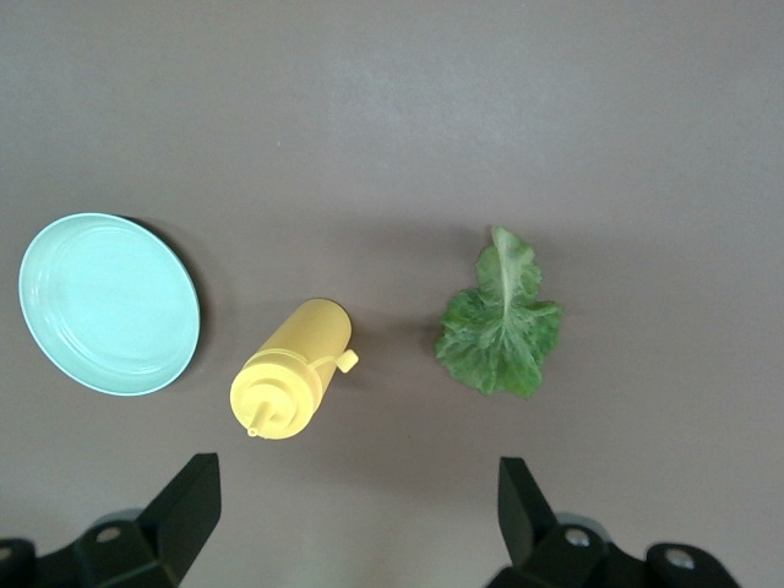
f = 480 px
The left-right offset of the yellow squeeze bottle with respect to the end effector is 6.8cm left.
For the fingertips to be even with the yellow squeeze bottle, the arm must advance 16.2cm.
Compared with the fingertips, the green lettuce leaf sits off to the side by 11.4cm right.
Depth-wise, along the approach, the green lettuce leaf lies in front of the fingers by 29.4cm.
